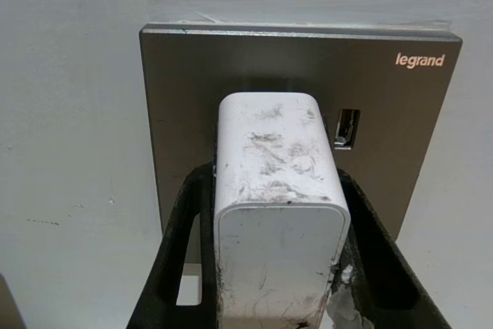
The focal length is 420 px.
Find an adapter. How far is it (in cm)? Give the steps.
Position in the image: (278, 218)
Edges: (214, 226), (349, 226)
Size in pixels = 349 - 214 = 135 px
Physical size ≈ 3.0 cm
Distance = focal length · physical size / size in pixels = 420 · 3.0 / 135 = 9.3 cm
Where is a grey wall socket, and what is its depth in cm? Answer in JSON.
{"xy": [402, 108], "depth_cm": 12.9}
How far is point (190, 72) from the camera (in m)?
0.124
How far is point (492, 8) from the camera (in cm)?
11.8
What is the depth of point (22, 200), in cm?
17.1
